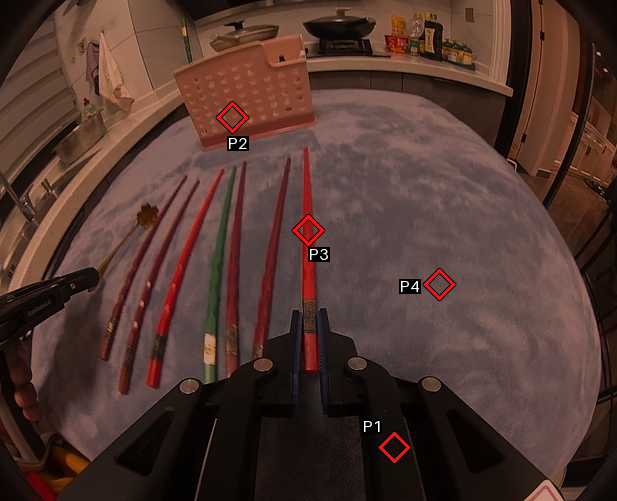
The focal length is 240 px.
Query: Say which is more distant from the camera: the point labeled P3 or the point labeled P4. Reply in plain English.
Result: The point labeled P3.
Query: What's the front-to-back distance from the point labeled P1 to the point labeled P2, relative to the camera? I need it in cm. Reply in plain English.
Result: The point labeled P2 sits 24.9 centimetres further back.
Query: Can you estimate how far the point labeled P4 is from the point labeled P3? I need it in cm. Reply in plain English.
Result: It comes to 10.4 centimetres.
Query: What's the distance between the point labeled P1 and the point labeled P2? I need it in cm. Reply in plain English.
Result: Best guess: 37.4 centimetres.
